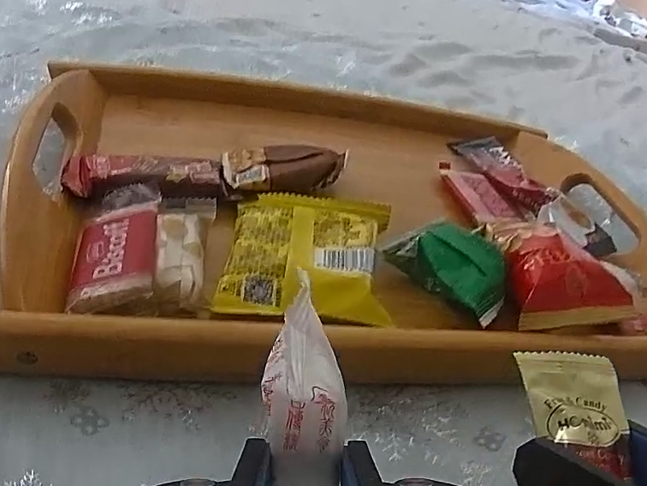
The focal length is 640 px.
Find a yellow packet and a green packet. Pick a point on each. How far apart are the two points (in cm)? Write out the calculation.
Yellow packet: at (306, 260), depth ~ 27.2 cm
Green packet: at (452, 267), depth ~ 28.4 cm
Gap across the image ~ 6.6 cm
Depth gap = 28.4 - 27.2 = 1.2 cm
Straight-line distance = sqrt(gap across the image**2 + depth gap**2) = sqrt(6.6**2 + 1.2**2) = 6.7 cm
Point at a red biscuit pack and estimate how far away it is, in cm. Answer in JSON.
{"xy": [111, 262], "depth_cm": 24.5}
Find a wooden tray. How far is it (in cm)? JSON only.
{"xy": [200, 347], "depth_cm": 22.0}
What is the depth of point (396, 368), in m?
0.25
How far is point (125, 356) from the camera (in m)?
0.22
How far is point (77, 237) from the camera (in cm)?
27.2
